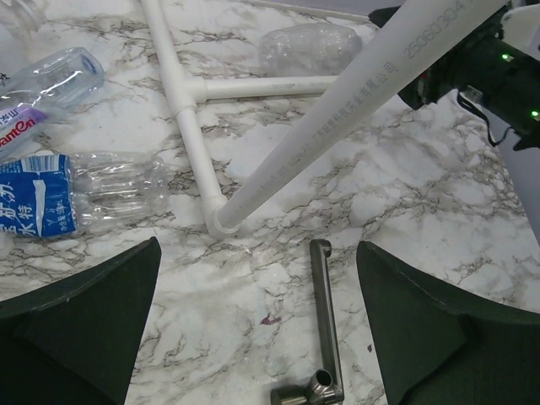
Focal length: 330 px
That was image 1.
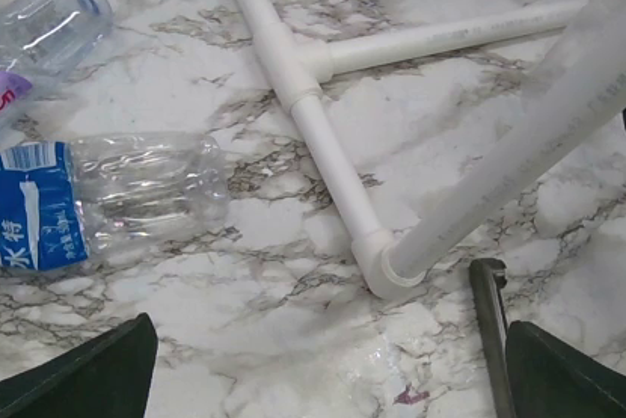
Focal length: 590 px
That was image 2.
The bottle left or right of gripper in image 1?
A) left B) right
A) left

